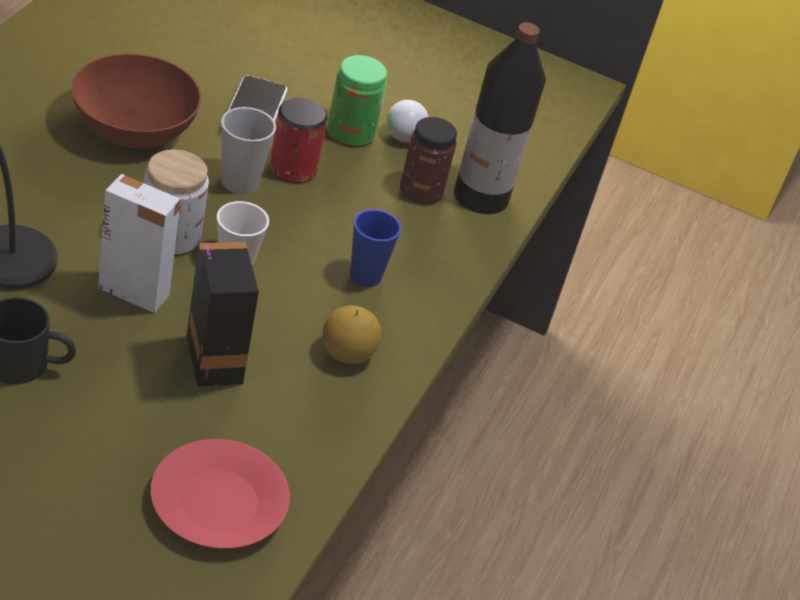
[request] please estimate depth for the cup at (x=242, y=225)
[A] 7.3 ft
[B] 10.3 ft
[C] 5.2 ft
[reply] A
[request] What's the range from the camera to the plate at (x=220, y=493)?
[A] 6.3 ft
[B] 3.7 ft
[reply] A
[request] Distance of the bottle at (x=501, y=125) from camera < 4 ft?
[A] Yes
[B] No
[reply] B
[request] Is point (x=507, y=293) more in the foreground than point (x=164, y=333)?
[A] No
[B] Yes
[reply] A
[request] In terms of distance to the camera, which is greater: point (x=44, y=369) or point (x=71, y=97)?
[A] point (x=71, y=97)
[B] point (x=44, y=369)
[reply] A
[request] Which object lies further away from the lens, the jar at (x=428, y=160) or point (x=196, y=481)?
[A] point (x=196, y=481)
[B] the jar at (x=428, y=160)
[reply] B
[request] From the camera's point of view, is point (x=494, y=290) more than 10 ft away?
[A] No
[B] Yes
[reply] A
